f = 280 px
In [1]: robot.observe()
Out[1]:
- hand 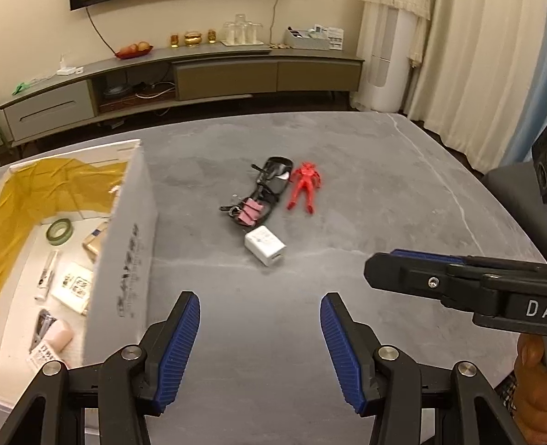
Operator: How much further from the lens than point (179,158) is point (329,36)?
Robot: The front-to-back separation from point (179,158) back to point (329,36) is 113.9 cm.
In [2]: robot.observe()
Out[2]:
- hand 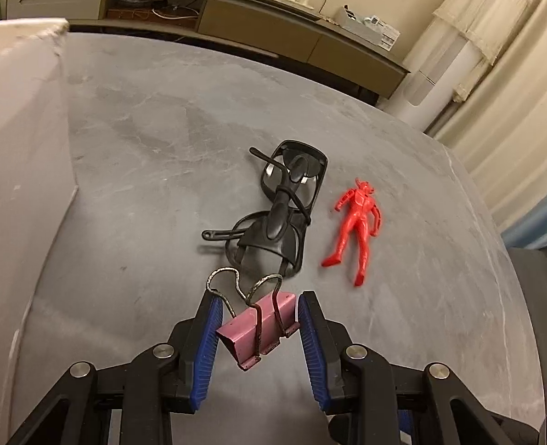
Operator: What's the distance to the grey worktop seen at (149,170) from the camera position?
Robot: From the lens, the grey worktop seen at (149,170) is about 20.1 cm away.
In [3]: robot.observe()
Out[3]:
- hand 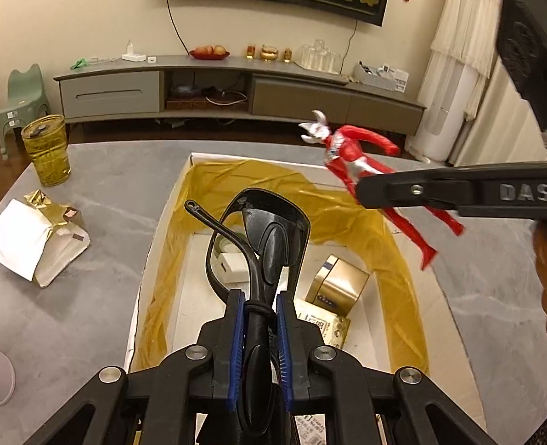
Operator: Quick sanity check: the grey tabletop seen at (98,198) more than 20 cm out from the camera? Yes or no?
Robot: Yes.
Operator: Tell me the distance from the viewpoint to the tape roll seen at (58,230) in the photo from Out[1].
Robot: From where the picture was taken, the tape roll seen at (58,230) in the photo from Out[1] is about 34.3 cm away.
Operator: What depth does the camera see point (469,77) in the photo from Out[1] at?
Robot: Seen from the camera, point (469,77) in the photo from Out[1] lies at a depth of 129.3 cm.
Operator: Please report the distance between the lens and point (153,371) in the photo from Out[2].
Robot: Along the camera's viewing axis, point (153,371) in the photo from Out[2] is 6.5 cm out.
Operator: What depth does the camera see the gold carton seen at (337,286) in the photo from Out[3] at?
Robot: The gold carton seen at (337,286) in the photo from Out[3] is at a depth of 28.2 cm.
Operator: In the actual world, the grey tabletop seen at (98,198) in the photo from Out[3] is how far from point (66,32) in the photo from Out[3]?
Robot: Measured point to point, the grey tabletop seen at (98,198) in the photo from Out[3] and point (66,32) in the photo from Out[3] are 168.3 cm apart.
